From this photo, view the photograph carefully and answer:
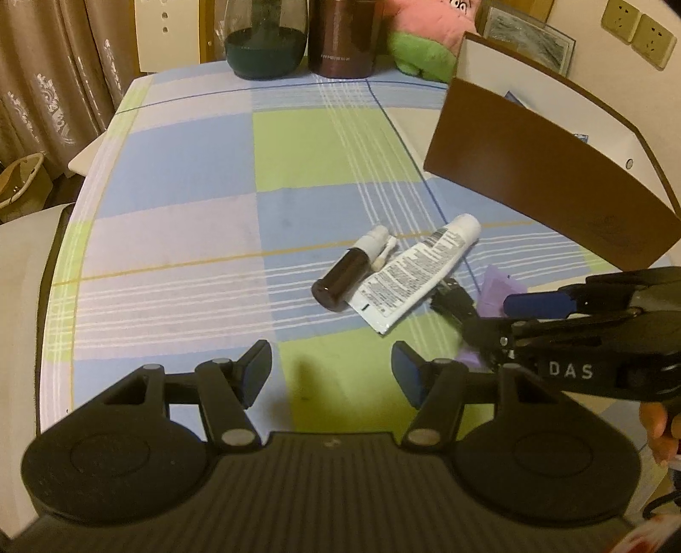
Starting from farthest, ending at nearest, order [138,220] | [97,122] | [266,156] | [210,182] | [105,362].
[97,122] → [266,156] → [210,182] → [138,220] → [105,362]

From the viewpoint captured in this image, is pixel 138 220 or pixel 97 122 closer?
pixel 138 220

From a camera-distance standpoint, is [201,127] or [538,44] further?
[538,44]

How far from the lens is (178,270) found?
0.779ft

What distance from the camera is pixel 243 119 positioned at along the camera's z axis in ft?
1.142

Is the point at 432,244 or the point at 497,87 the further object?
the point at 497,87

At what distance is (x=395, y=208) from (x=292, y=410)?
201 mm

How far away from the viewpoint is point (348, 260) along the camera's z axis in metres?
0.234

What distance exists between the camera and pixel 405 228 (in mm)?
284

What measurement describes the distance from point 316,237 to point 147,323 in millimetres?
155

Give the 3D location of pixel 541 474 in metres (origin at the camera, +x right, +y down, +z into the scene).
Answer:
(0.040, 0.039, 0.042)

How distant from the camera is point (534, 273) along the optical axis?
27.0cm

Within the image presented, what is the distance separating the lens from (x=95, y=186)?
277mm

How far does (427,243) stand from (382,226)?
41 mm

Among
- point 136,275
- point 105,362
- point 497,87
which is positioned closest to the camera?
point 105,362

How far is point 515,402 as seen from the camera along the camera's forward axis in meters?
0.066

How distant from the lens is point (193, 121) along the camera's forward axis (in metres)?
0.341

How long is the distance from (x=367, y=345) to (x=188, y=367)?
0.421 ft

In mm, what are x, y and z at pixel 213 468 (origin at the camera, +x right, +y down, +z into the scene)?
(-23, 39, 50)

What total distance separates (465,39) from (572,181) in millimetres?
279

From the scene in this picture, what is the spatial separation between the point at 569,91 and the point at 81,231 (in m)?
0.672

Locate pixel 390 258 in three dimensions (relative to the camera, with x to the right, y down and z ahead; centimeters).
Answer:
(4.9, -1.0, 26.5)

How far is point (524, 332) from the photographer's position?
14.0 centimetres
